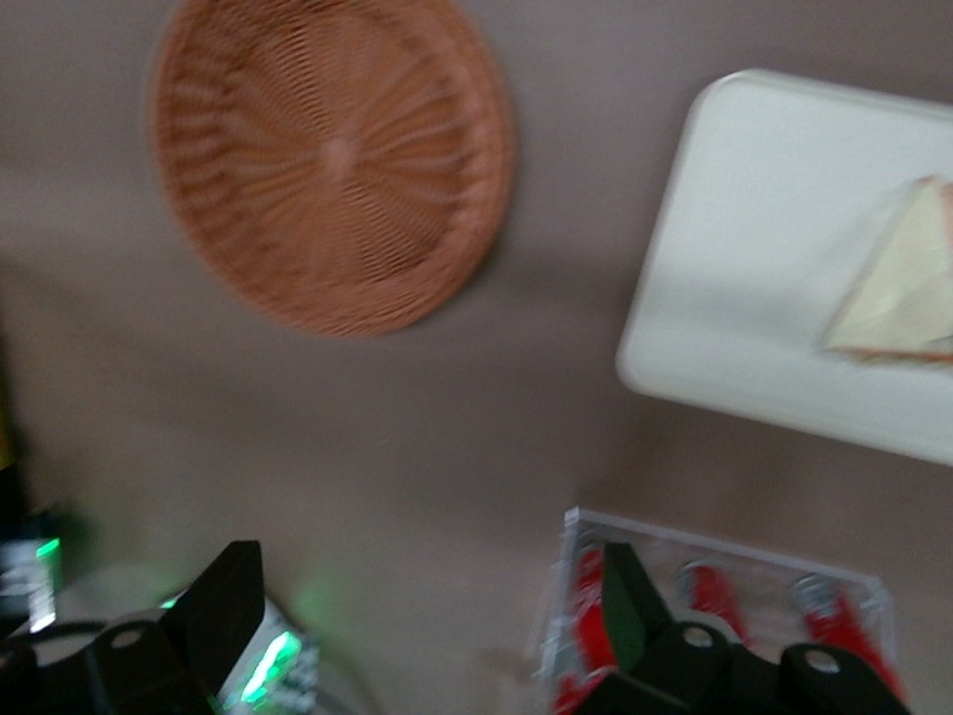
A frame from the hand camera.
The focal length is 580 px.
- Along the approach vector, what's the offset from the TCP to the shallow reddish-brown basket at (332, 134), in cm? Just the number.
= 35.9
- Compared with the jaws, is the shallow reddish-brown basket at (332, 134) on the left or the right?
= left
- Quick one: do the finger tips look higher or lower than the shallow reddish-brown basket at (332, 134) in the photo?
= lower
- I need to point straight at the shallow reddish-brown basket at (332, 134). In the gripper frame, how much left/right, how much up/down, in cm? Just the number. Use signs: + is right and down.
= -11.1, -19.0
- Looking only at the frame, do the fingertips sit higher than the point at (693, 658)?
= yes
